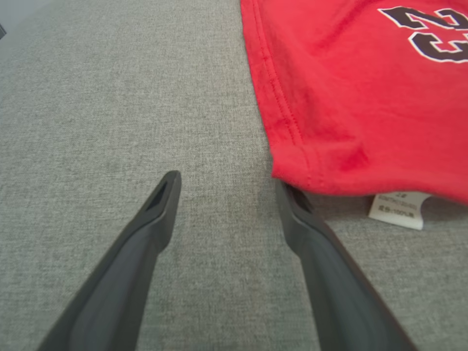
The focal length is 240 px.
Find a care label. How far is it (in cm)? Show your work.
Location: (395, 208)
Opposite edges: (374, 200), (420, 211)
Span in pixels = sqrt((420 - 374)^2 + (211 - 200)^2) = 47 px
Physical span: about 2.3 cm
Distance = focal length * physical span / span in pixels = 240 * 2.3 / 47 = 11.7 cm
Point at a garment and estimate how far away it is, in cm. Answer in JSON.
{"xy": [393, 78], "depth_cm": 15.3}
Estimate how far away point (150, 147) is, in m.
0.138
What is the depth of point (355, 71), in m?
0.160
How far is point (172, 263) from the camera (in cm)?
10.7
